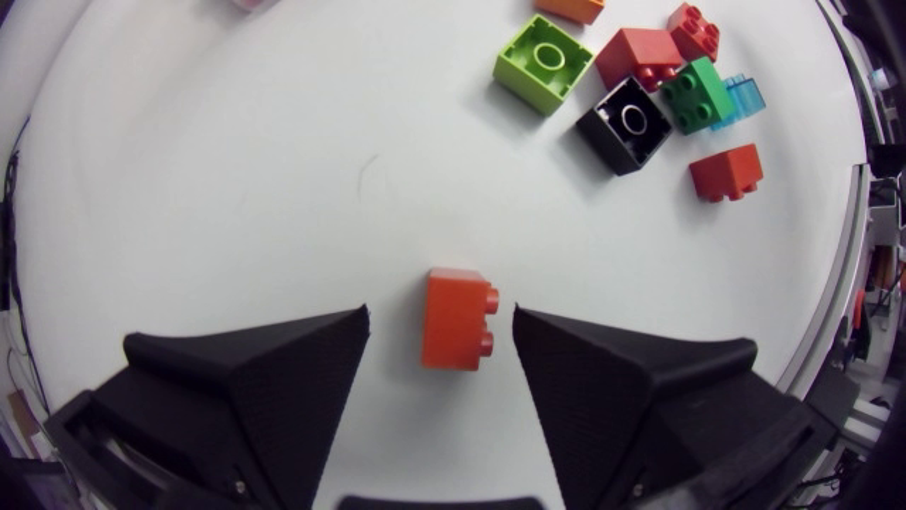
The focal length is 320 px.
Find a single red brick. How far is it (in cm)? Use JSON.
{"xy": [462, 303], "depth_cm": 10.0}
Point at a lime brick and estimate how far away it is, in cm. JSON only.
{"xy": [547, 57], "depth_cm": 11.8}
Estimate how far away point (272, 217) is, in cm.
13.3
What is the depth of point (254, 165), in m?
0.13
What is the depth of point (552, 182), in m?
0.13
